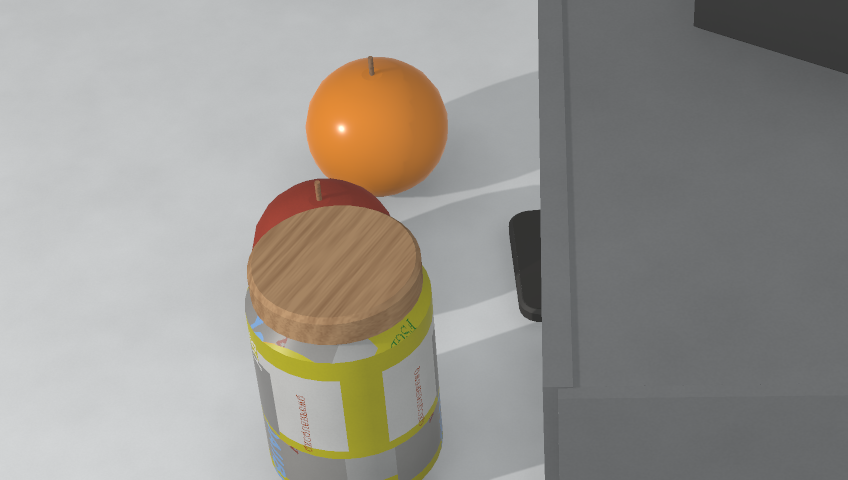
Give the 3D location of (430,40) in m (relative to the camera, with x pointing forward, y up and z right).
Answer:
(1.026, 0.112, 0.004)

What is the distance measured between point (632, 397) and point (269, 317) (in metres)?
0.293

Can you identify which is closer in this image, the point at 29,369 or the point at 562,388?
the point at 562,388

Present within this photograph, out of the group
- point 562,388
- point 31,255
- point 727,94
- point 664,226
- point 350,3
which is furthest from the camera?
point 350,3

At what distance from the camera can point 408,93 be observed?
0.891m

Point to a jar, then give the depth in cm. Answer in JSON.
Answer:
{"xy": [344, 347], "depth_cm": 71.3}

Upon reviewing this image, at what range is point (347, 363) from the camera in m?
0.714

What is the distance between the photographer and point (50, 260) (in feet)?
2.976

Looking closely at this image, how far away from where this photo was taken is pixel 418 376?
0.741 meters

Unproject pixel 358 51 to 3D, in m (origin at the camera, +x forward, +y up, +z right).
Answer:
(1.022, 0.105, -0.037)

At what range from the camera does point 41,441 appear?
817 millimetres

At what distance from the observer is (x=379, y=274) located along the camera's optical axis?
72.0 centimetres

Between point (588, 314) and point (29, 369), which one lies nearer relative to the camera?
point (588, 314)

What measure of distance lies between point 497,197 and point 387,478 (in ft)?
0.677

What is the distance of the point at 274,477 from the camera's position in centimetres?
79.3

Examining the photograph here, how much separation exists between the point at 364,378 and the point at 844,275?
286mm

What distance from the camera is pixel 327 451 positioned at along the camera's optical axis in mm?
749

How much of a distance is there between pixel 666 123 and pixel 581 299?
76 mm
